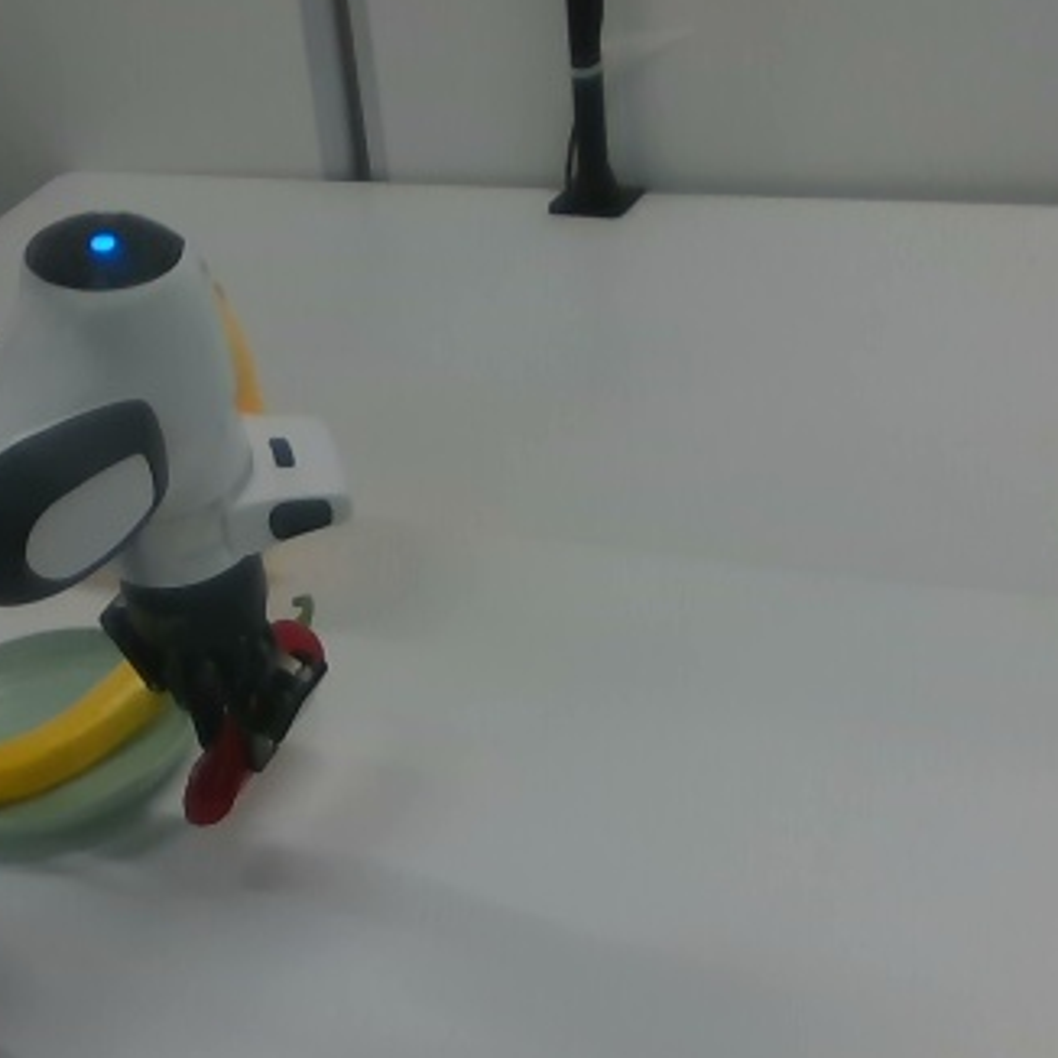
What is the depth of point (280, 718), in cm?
104.6
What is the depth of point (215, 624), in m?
0.994
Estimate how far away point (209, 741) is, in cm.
112.1
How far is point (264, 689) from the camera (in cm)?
107.5
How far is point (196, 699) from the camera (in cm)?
109.6
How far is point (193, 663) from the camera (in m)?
1.059
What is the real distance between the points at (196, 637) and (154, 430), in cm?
15.4
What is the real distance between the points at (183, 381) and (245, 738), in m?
0.272
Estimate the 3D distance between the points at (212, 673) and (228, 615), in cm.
5.4
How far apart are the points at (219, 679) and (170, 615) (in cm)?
6.6
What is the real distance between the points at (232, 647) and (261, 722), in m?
0.065
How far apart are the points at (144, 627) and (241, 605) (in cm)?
5.2
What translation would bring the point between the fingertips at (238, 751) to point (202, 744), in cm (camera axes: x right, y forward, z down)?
-2.0, -0.4, -0.4
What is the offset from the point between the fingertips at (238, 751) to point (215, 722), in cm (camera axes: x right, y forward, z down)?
-1.3, -0.4, -1.7
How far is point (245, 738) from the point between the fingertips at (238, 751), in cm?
3.9
